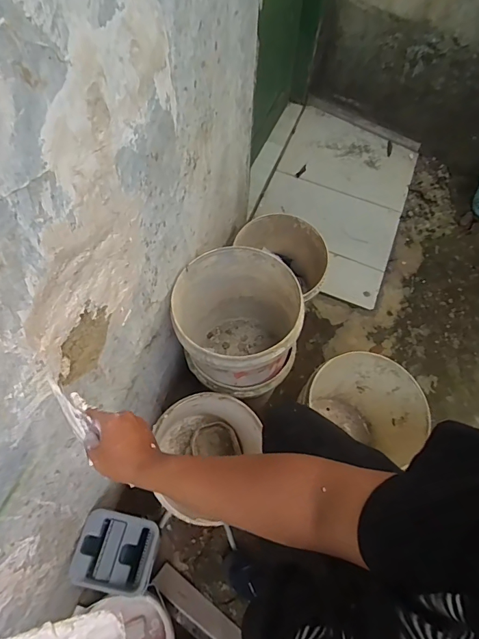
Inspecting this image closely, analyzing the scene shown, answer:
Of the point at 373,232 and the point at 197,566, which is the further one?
the point at 373,232

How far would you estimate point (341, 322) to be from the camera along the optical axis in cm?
170.9

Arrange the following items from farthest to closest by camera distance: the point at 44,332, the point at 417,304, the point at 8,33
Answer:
the point at 417,304, the point at 44,332, the point at 8,33

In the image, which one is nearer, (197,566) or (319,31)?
(197,566)

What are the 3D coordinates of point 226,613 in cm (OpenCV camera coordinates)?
(-4.1, 90.0, 126.2)

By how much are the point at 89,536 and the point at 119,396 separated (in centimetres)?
37.4

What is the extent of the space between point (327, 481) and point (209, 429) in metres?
1.100

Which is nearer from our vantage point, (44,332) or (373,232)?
(44,332)

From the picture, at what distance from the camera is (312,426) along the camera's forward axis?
78.5cm

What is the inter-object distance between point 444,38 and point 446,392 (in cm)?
144.5

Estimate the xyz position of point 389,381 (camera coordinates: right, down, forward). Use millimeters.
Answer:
(427, 176, 1171)

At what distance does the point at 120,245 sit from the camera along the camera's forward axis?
67.9 centimetres

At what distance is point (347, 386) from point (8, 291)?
1102 millimetres

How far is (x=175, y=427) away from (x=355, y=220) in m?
1.190

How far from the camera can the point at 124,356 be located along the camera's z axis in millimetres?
888

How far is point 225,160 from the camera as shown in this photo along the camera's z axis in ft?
3.628

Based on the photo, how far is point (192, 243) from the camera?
3.449 feet

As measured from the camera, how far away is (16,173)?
0.410m

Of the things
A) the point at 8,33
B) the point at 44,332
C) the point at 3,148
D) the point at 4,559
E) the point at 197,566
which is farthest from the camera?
the point at 197,566

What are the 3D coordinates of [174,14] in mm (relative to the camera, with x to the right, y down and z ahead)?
(-93, -434, 586)

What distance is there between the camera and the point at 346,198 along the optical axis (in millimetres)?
1943

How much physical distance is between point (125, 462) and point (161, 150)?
50.1cm

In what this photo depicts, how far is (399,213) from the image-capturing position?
1.982 meters
